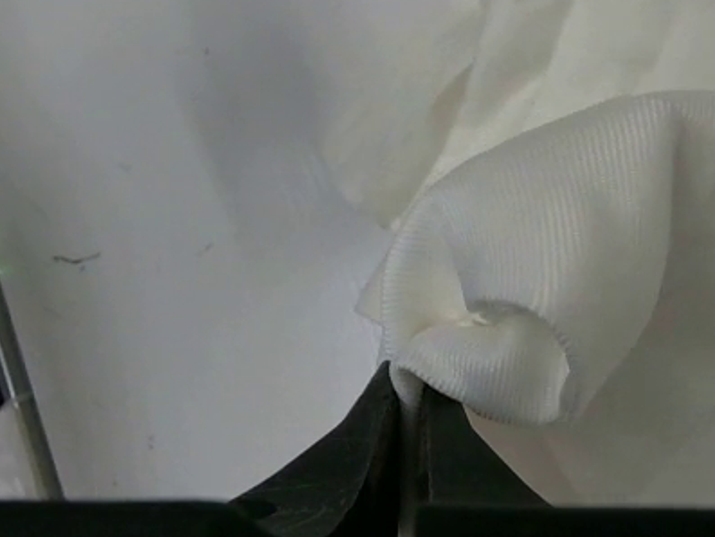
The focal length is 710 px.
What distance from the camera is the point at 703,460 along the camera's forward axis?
0.250 meters

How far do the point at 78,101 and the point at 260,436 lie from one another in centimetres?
23.8

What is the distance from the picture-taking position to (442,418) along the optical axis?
0.107 m

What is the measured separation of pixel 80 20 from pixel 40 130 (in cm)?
7.4

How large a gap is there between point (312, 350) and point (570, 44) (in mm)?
196

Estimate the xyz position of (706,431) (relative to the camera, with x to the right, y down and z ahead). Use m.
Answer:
(0.129, 0.061, 0.247)

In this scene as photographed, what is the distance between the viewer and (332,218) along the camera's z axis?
0.368 meters

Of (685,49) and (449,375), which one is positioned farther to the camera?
(685,49)

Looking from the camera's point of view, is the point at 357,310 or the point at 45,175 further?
the point at 45,175

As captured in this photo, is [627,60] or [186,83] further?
[186,83]

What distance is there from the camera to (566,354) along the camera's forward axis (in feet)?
0.390

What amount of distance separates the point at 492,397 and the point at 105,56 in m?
0.403

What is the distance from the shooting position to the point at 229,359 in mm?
401

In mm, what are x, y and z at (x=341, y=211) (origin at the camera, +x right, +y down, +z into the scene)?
(-7, -29, 365)

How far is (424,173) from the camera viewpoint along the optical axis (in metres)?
0.341

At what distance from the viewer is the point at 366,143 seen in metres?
0.358

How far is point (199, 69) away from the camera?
41.3 centimetres

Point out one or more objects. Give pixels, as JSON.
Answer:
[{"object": "clothing", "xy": [665, 218]}]
